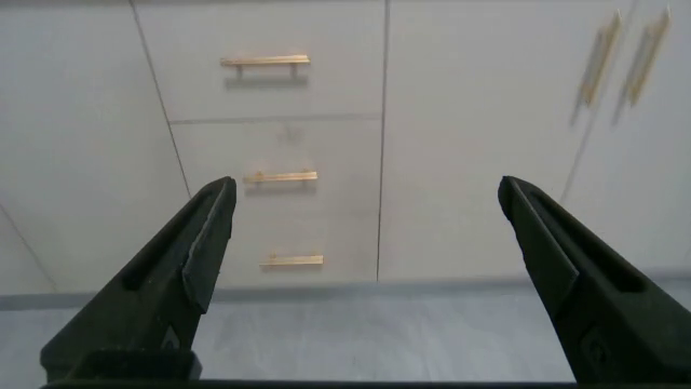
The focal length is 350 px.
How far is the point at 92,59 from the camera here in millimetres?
617

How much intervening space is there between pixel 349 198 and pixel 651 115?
67.8cm

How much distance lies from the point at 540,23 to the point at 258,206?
683mm

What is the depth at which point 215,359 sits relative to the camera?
859mm

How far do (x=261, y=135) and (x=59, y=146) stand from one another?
0.411 metres

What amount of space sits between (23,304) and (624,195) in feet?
5.416

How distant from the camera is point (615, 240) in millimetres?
974

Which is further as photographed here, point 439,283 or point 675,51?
point 439,283

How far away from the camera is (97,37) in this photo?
59.6 cm

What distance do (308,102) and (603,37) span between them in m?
0.569

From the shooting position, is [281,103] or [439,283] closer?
[281,103]

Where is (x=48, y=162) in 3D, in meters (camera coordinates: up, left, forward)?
(0.067, 0.622, 0.735)

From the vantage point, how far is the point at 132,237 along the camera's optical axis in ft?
2.827

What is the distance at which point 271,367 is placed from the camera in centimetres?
84.2

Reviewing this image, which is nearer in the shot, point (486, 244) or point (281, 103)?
point (281, 103)

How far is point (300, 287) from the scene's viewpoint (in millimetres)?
1011

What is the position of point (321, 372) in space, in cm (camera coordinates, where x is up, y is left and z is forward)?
(-42.2, 5.5, 83.5)

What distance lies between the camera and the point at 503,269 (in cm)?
103.4

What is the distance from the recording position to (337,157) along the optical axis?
0.772m

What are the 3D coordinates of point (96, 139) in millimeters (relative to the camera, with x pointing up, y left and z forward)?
(110, 499, 706)

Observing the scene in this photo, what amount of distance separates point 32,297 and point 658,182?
1677mm
